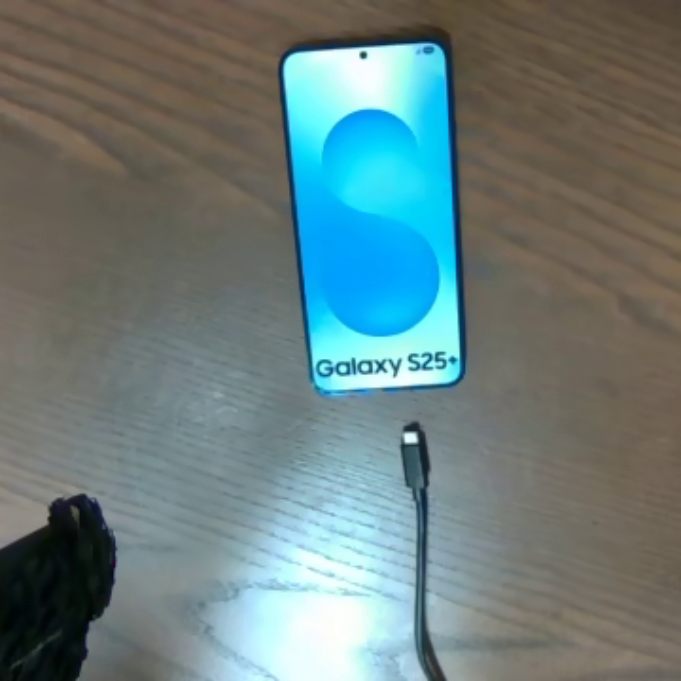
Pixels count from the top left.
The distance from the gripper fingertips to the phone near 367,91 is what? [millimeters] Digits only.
222
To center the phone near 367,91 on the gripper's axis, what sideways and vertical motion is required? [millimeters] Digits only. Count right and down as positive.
-14, -52
